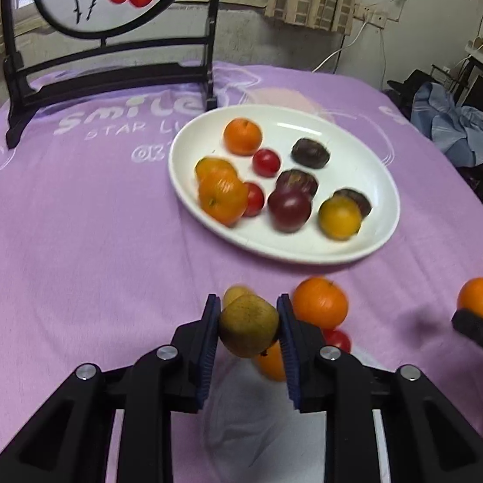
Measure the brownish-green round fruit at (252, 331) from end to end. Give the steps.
Actual size: about 2.5 cm
Opposite edges: (230, 302), (267, 349)
Size in pixels = sqrt((267 - 230)^2 + (349 - 302)^2) = 60 px
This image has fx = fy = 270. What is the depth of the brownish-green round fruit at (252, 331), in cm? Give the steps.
Depth = focal length * actual size / size in pixels = 270 * 2.5 / 60 = 11.2 cm
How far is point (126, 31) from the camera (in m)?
0.276
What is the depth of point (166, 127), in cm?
32.7
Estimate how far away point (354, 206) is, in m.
0.232
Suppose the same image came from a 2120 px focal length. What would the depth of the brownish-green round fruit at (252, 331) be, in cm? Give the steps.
Depth = focal length * actual size / size in pixels = 2120 * 2.5 / 60 = 88.3 cm
